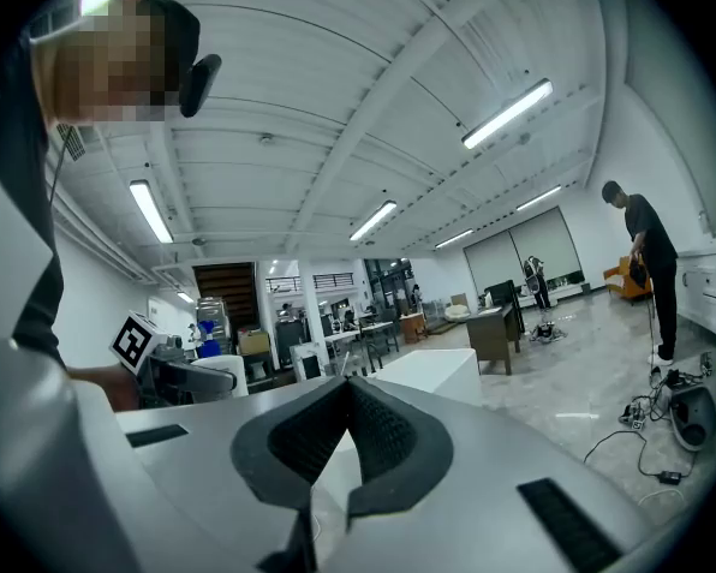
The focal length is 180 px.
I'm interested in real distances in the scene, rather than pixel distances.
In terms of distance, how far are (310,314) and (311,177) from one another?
2.634m

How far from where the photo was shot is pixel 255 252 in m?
3.444

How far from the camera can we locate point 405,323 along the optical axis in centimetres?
519.3

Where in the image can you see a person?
(648, 263)

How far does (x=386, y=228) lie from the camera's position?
3.968m

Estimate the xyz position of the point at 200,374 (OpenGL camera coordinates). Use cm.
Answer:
(-19.9, -11.2, -17.1)

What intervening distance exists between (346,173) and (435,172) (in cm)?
140.6

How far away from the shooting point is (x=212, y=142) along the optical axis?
3.827 ft

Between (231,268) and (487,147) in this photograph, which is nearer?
(487,147)

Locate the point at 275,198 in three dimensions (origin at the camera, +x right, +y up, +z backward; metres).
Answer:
(-1.178, 1.275, -2.335)

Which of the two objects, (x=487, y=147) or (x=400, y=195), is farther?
(x=400, y=195)

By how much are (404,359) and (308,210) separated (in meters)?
2.381

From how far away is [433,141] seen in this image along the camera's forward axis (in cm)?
184.8

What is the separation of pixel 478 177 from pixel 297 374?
492.9 centimetres

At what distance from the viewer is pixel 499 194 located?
3.316m

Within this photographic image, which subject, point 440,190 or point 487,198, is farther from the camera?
point 487,198

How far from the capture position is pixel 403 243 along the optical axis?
5.171 metres

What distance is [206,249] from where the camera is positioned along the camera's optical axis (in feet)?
9.500
